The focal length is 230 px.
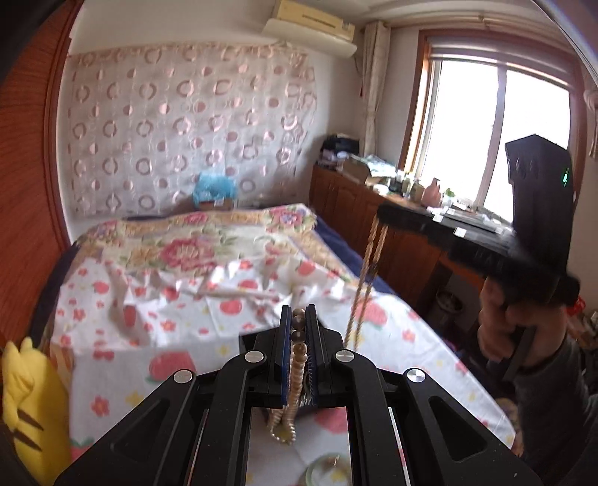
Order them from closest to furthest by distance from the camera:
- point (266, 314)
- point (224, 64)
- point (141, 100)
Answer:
1. point (266, 314)
2. point (141, 100)
3. point (224, 64)

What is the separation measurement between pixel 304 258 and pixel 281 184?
4.105 ft

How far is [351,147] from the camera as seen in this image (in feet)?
6.570

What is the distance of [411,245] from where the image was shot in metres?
1.381

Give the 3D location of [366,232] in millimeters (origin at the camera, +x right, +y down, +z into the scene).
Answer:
(527, -169, 1746)

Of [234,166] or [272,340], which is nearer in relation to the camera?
[272,340]

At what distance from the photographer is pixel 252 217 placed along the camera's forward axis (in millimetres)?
1359

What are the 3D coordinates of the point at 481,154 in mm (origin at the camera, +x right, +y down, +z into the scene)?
(1367, -742, 1186)

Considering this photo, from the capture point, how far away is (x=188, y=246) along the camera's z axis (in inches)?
41.09

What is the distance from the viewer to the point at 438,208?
140.8 cm

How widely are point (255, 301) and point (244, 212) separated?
2.490ft

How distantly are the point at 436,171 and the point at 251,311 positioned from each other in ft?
6.010

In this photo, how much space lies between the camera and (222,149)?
1767 mm

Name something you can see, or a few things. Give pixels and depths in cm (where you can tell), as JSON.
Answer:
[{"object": "pearl strand", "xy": [295, 374]}, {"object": "bed", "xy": [209, 269], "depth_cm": 90.7}, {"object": "window", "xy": [501, 150]}]

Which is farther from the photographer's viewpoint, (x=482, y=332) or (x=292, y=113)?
(x=292, y=113)

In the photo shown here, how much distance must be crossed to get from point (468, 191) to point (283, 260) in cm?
152.8

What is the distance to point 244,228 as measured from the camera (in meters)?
1.268

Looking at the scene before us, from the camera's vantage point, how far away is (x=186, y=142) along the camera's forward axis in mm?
1569
